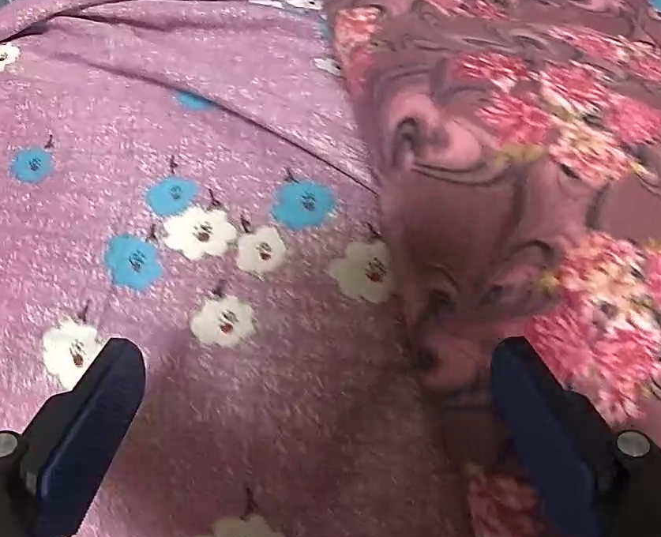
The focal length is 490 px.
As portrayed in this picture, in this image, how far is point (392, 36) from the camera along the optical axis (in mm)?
155

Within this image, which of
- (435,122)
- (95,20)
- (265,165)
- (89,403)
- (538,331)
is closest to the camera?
(89,403)

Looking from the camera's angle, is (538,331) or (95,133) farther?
(95,133)

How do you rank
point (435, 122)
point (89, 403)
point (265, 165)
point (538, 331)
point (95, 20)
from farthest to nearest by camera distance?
point (95, 20) → point (265, 165) → point (435, 122) → point (538, 331) → point (89, 403)

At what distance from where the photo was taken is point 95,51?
0.651 ft

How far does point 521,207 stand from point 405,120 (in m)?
0.04

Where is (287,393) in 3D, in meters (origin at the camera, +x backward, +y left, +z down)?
(-0.136, 0.012, 0.036)

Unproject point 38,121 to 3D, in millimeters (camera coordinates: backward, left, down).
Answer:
(-183, 131, -63)

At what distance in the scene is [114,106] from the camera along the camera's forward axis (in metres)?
0.19

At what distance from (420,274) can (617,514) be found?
89mm

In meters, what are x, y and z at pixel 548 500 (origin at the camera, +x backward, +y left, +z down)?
(-0.079, -0.042, 0.046)

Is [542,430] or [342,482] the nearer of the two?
[542,430]

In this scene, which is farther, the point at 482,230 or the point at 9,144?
the point at 9,144

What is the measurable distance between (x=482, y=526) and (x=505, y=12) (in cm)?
21.3

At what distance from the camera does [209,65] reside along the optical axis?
19.5cm

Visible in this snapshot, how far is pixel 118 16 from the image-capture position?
0.671ft

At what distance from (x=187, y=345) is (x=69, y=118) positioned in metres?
0.12

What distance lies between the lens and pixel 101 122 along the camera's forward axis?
18.2cm

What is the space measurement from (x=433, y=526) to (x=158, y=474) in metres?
0.08

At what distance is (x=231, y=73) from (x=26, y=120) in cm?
9.9

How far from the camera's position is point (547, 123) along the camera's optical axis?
13.3 centimetres

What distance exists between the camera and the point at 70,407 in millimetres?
82

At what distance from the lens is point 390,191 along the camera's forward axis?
0.15 meters
